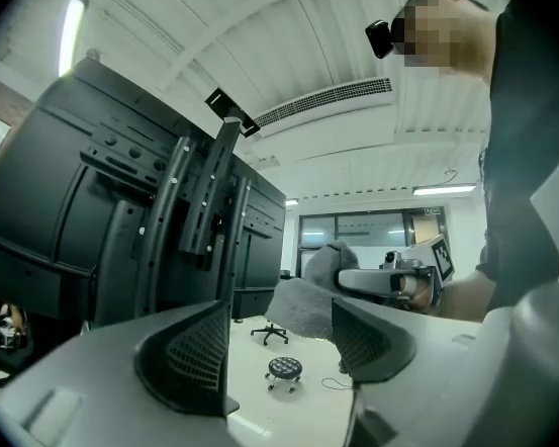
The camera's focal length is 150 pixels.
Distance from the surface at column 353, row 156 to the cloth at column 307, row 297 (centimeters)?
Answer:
approx 254.3 cm
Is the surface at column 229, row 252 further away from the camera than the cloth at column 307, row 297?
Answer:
yes
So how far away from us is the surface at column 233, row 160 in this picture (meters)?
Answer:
Maybe 0.637 m.
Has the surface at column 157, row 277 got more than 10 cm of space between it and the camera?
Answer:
yes
